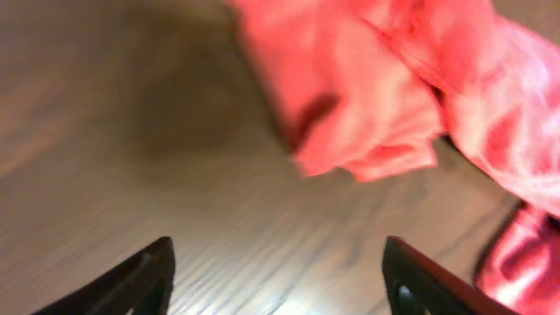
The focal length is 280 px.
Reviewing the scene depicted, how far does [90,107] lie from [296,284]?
0.170 metres

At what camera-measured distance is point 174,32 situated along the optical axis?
183 mm

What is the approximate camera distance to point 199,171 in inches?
7.07

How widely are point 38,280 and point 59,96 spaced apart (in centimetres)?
10.4

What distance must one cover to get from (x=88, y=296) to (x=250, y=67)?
0.529 ft

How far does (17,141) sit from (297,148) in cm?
16.4

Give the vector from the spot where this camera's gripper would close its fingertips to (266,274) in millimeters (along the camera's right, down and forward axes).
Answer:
(-7, 42, 89)

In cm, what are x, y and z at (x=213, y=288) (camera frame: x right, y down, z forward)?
(-3.9, 8.2, 17.6)

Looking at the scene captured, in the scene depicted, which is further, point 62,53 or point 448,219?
point 448,219

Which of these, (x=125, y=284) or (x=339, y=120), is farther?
(x=339, y=120)

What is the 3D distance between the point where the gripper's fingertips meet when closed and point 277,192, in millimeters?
96

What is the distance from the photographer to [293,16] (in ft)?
0.581

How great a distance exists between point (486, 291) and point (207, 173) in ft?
0.757

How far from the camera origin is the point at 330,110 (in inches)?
6.94

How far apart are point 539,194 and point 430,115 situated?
12.9 cm

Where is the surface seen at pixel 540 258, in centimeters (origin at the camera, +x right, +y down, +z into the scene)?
(21.5, 8.4, 23.0)

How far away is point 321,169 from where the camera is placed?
0.193 metres

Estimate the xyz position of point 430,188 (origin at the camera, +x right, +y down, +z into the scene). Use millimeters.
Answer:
(117, 25, 216)

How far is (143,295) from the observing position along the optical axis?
7.9cm

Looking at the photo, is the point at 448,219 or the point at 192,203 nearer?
the point at 192,203

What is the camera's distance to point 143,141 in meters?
0.174

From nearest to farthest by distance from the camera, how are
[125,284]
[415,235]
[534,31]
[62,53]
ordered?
[125,284] < [62,53] < [415,235] < [534,31]

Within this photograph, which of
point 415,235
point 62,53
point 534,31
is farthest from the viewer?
point 534,31

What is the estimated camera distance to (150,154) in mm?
174

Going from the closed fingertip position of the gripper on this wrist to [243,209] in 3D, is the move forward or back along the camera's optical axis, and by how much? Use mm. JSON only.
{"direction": "forward", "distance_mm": 89}

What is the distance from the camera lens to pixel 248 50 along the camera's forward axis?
7.59 inches

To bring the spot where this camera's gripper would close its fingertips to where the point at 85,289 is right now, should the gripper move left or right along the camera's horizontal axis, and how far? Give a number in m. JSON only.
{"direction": "left", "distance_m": 0.043}
